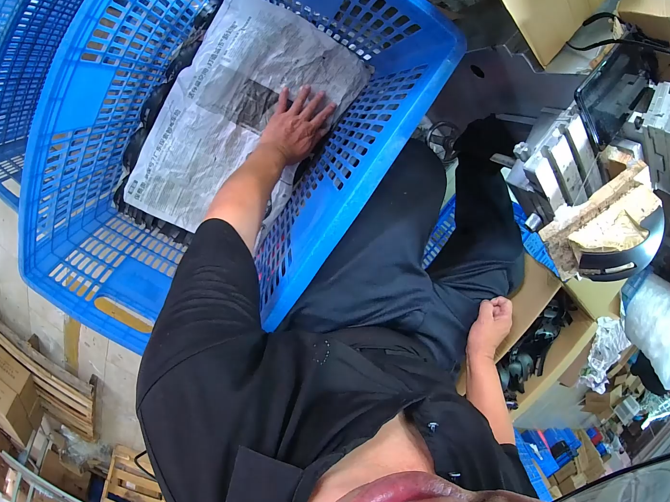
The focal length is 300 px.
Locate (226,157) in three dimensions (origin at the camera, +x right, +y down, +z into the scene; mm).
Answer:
(-230, -199, 577)

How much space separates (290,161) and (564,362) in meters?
0.981

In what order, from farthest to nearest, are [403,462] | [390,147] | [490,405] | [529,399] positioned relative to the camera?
[529,399] > [490,405] > [390,147] > [403,462]

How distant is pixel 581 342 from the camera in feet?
2.123

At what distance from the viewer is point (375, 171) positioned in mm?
334

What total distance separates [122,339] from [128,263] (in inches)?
7.92

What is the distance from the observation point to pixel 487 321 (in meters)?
0.465

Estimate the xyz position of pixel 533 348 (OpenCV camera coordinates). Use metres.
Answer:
(0.608, 0.297, 0.718)

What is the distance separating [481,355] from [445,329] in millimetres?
88

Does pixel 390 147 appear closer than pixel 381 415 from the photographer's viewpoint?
No

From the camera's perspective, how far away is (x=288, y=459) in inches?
6.19

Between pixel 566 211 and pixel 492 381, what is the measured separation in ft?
1.126

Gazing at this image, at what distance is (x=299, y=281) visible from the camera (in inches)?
15.20

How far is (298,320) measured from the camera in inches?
16.12

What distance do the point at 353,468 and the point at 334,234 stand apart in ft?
0.856

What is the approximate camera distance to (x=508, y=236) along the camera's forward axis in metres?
0.517

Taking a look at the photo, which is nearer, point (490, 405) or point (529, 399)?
point (490, 405)

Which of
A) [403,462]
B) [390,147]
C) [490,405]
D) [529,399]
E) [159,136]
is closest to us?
[403,462]

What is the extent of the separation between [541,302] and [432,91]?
1.638 feet

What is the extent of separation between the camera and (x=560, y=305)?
63.6 cm

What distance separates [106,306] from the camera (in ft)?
3.337

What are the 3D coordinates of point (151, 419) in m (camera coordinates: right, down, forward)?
(-0.131, 0.120, 0.156)
